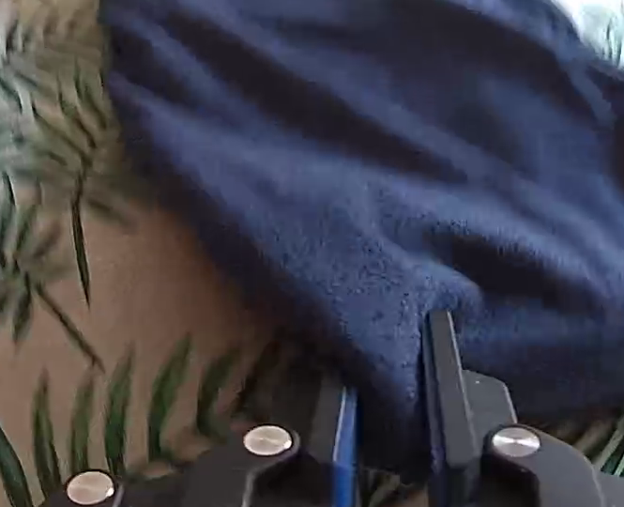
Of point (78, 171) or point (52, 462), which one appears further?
point (78, 171)

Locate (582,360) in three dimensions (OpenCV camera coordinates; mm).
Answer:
(79, 34, 158)

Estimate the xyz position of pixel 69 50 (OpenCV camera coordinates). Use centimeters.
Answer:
(-11.0, -8.6, 23.0)

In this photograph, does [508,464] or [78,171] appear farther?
[78,171]

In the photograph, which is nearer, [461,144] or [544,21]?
[461,144]

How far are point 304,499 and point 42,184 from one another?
150mm

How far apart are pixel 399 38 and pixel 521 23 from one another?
65 mm

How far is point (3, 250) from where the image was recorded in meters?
0.163

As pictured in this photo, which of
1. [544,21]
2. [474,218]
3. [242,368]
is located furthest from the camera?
[544,21]

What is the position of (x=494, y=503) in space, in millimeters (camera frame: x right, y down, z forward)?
(23, 35, 71)

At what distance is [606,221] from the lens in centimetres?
19.7

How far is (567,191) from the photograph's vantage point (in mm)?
203

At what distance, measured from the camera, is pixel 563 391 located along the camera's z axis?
155 mm

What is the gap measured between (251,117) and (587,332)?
135 millimetres

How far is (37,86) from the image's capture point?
212 millimetres

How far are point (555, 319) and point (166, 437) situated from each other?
0.373ft

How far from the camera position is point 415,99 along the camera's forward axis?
0.735 ft

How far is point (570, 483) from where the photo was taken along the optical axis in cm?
6.6

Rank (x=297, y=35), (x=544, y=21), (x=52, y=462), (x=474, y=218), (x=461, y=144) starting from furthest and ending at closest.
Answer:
1. (x=544, y=21)
2. (x=297, y=35)
3. (x=461, y=144)
4. (x=474, y=218)
5. (x=52, y=462)

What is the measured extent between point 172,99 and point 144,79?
18 mm

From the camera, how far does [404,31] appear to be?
249 mm

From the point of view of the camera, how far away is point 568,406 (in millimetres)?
155

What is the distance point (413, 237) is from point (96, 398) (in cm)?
9.9
